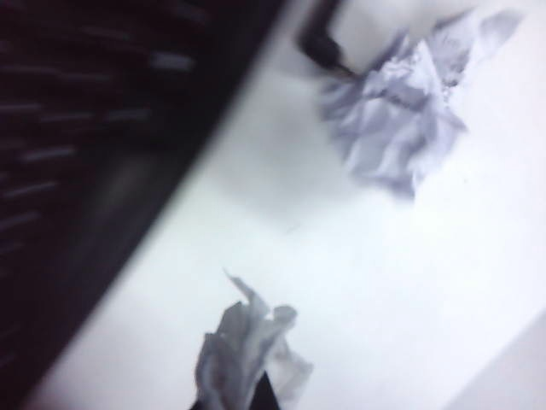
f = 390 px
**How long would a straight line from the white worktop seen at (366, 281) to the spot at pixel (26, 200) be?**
About 6.3 inches

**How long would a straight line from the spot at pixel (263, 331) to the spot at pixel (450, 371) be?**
About 6.1 inches

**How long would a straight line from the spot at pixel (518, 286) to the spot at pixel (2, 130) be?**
About 9.5 inches

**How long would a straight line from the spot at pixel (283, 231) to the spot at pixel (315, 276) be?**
About 1.1 inches

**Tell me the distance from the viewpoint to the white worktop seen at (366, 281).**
About 7.6 inches

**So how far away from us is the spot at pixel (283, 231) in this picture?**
About 7.4 inches

